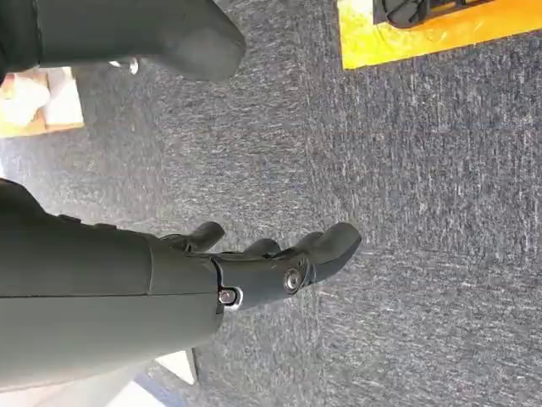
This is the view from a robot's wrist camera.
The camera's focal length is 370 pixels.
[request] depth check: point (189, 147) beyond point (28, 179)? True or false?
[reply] false
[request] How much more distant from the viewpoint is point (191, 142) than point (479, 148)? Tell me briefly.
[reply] Roughly 43.3cm.
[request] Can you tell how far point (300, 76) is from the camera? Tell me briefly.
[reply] Approximately 70.5cm.
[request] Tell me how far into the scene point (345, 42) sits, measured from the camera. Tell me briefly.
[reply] The camera is 63.0cm from point (345, 42).
